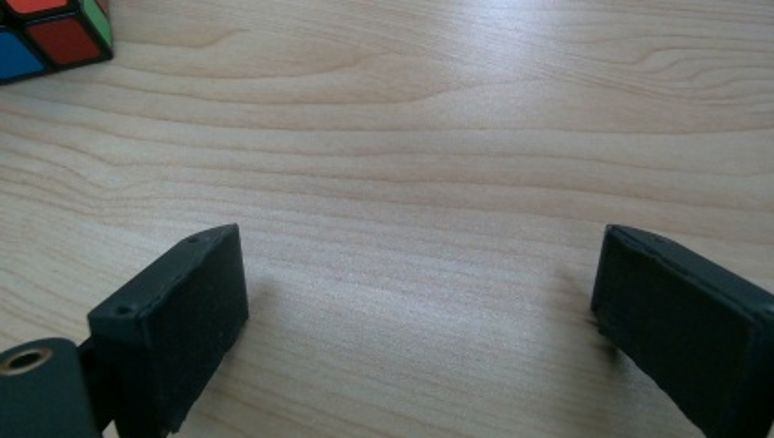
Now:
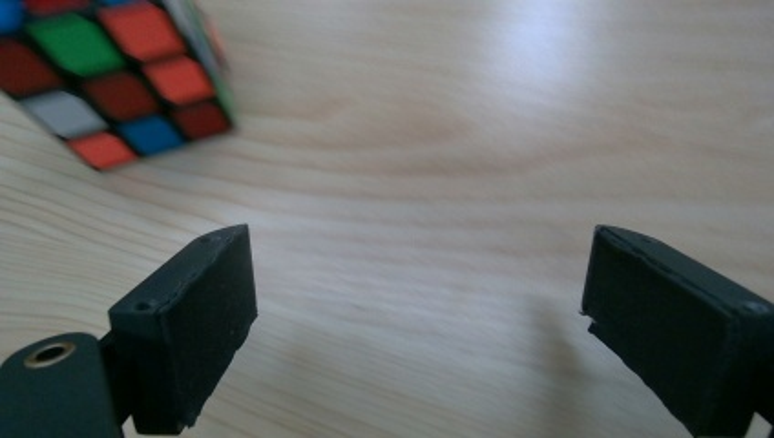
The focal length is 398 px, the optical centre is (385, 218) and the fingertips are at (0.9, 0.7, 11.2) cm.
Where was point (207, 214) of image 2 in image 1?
[74, 144]
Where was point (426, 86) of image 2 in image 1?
[325, 15]
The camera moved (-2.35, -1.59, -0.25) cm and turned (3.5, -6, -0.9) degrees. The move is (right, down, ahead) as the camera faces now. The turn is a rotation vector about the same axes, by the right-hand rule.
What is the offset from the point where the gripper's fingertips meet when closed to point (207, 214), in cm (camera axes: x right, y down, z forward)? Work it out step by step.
Same point in image 1: (74, 144)
Lens distortion: small
Without the rotation = (74, 144) rotated by (-3.5, 6, 0.9) degrees = (140, 169)
Shift in x = 140 − 207 = -67 px
Pixels from centre = 140 − 385 = -245 px
Depth = (focal length × move right − pixels from centre × move ahead) / shift = (398 × (-2.35) − (-245) × (-0.25)) / (-67) = (-935.3 − 61.25) / (-67) = -996.55 / (-67) = 14.9 cm
Right of the camera = (x − centre x) × depth / focal length = (207 − 385) × 14.9 / 398 = -6.7 cm
Down from the camera = (y − centre y) × depth / focal length = (214 − 218) × 14.9 / 398 = -0.1 cm
Offset = (right, down, depth) − fingertips = (-6.7, -0.1, 14.9) − (0.9, 0.7, 11.2) = (-7.6, -0.8, 3.7) cm
Between the fingers? no
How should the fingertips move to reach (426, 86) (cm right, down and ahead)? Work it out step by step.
Same point in image 1: (325, 15)
Lens distortion: small
Without the rotation = (325, 15) rotated by (-3.5, 6, 0.9) degrees = (371, 46)
Shift in x = 371 − 426 = -55 px
Pixels from centre = 371 − 385 = -14 px
Depth = (focal length × move right − pixels from centre × move ahead) / shift = (398 × (-2.35) − (-14) × (-0.25)) / (-55) = (-935.3 − 3.5) / (-55) = -938.8 / (-55) = 17.1 cm
Right of the camera = (x − centre x) × depth / focal length = (426 − 385) × 17.1 / 398 = 1.8 cm
Down from the camera = (y − centre y) × depth / focal length = (86 − 218) × 17.1 / 398 = -5.7 cm
Offset = (right, down, depth) − fingertips = (1.8, -5.7, 17.1) − (0.9, 0.7, 11.2) = (0.9, -6.4, 5.9) cm
Between the fingers? no
